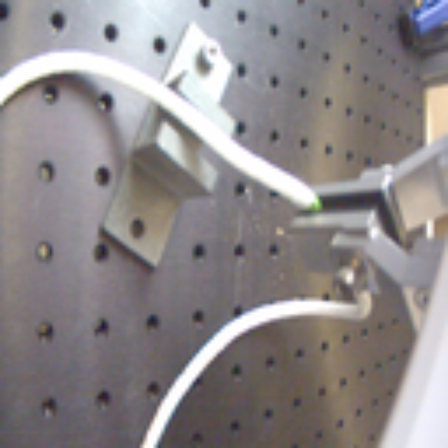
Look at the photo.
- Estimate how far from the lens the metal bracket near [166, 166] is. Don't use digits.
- six inches
